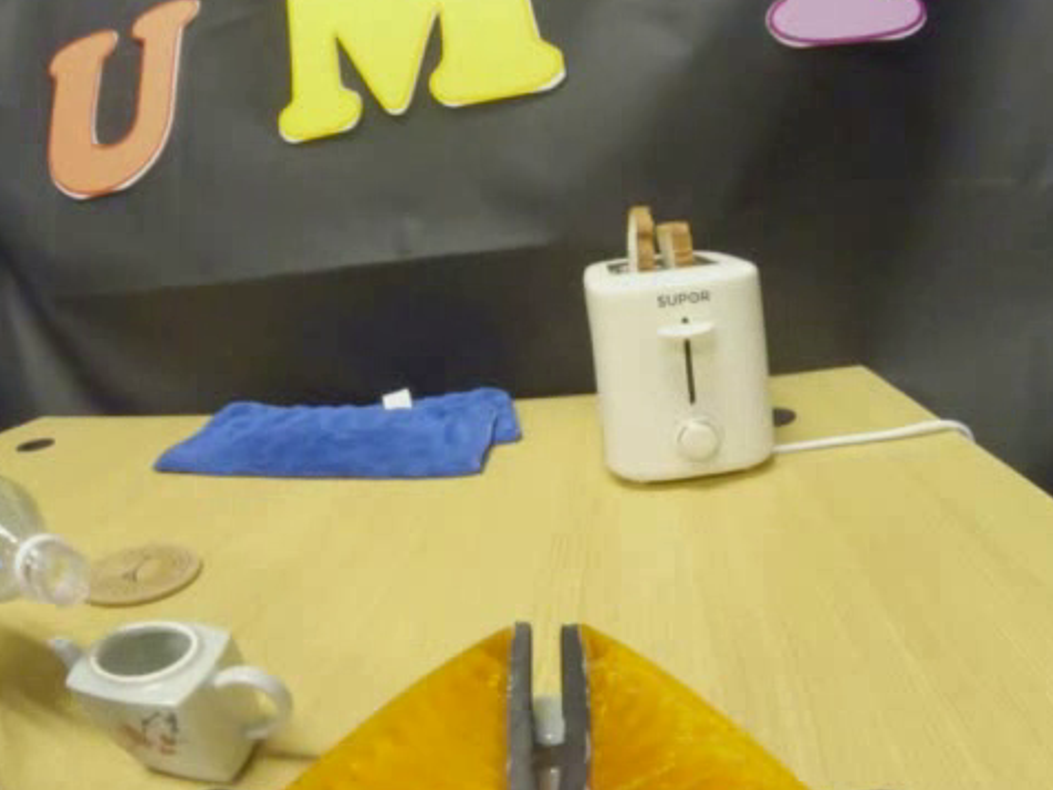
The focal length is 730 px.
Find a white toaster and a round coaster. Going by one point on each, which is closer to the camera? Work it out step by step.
White toaster: pixel (673, 317), depth ≈ 49.7 cm
Round coaster: pixel (142, 572), depth ≈ 42.3 cm
Depths: 42.3 < 49.7
Answer: round coaster
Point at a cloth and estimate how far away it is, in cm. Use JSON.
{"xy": [310, 443], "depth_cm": 68.0}
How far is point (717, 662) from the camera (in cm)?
28.9
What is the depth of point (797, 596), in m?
0.337
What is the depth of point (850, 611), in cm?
31.1
